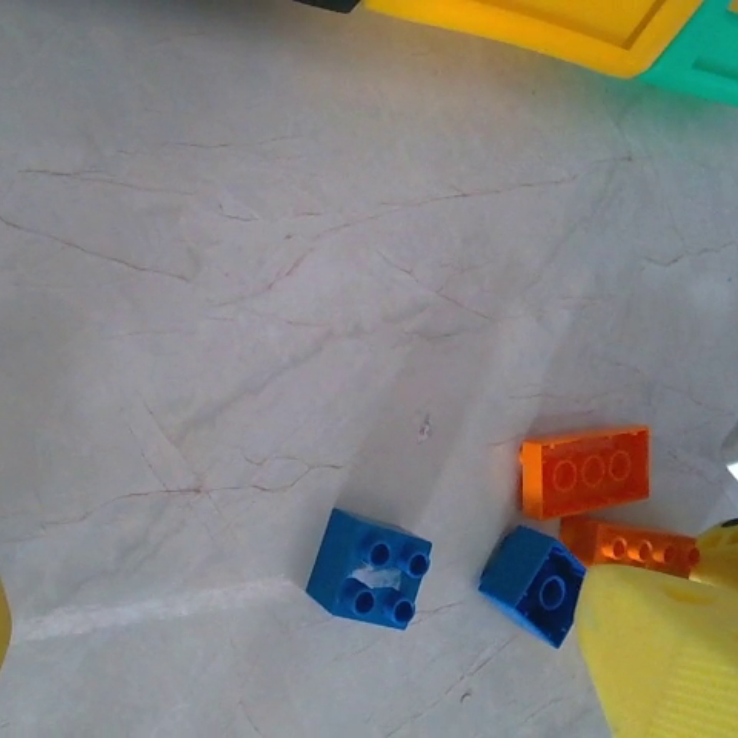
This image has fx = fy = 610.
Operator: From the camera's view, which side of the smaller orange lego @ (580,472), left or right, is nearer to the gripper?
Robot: left
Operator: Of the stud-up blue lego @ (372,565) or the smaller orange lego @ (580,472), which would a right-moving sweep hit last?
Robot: the smaller orange lego
